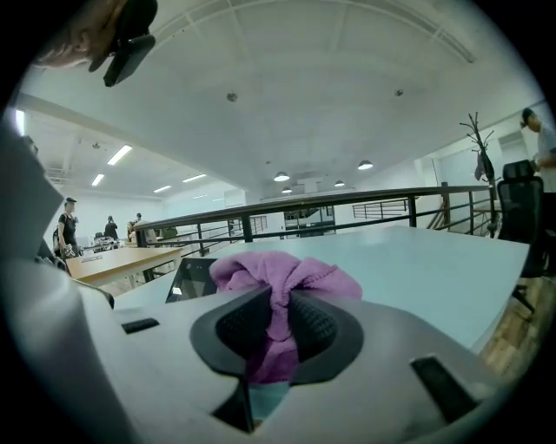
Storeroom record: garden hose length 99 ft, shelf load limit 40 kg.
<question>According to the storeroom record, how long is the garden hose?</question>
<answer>The garden hose is 99 ft long.</answer>
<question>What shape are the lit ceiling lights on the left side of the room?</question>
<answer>Long, thin and straight</answer>
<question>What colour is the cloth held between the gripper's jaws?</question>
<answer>The cloth is purple.</answer>
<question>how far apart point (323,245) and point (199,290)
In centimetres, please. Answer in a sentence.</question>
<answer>The distance separating point (323,245) and point (199,290) is roughly 55.2 cm.</answer>
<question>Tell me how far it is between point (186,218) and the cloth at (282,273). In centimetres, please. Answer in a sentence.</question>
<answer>A string stretched from point (186,218) to the cloth at (282,273) would measure 127.5 cm.</answer>
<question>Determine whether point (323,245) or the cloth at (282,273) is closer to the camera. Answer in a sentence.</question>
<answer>Comparing point (323,245) with the cloth at (282,273), the nearer to the camera is the cloth at (282,273).</answer>
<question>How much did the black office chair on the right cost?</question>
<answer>The photo can't tell us what the chair cost.</answer>
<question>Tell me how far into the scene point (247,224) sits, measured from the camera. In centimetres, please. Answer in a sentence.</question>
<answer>From where the picture was taken, point (247,224) is about 97.3 cm away.</answer>
